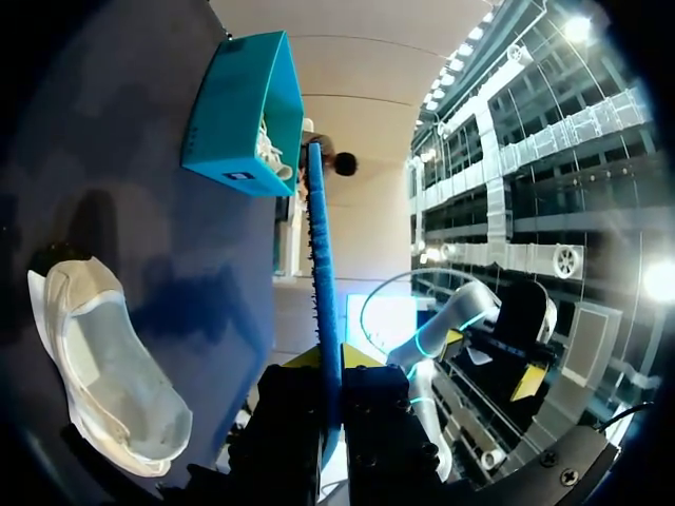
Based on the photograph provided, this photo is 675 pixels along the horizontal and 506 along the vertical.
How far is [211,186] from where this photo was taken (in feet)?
1.303

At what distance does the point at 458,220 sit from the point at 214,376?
6913mm

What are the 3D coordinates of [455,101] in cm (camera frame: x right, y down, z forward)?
(370.9, -486.0, 488.9)

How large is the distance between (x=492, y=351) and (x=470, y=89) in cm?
715.8

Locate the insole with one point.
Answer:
(324, 263)

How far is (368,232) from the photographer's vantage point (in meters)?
2.405

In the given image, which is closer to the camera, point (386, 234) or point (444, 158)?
point (386, 234)

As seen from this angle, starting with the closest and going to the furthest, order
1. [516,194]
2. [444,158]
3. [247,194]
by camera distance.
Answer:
[247,194]
[516,194]
[444,158]

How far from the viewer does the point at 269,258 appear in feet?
2.992

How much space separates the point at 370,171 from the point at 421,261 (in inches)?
208.80

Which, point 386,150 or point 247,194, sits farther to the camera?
point 386,150

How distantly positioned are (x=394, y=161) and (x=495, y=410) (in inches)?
235.91

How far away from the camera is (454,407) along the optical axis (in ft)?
15.896

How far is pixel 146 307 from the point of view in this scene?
0.225 meters

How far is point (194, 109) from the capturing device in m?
0.265

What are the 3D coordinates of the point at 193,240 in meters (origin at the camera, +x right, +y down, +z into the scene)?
(-0.265, -0.033, 0.356)

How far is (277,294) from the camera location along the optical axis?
2257 mm

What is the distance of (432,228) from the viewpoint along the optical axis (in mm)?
6947

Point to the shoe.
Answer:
(107, 369)
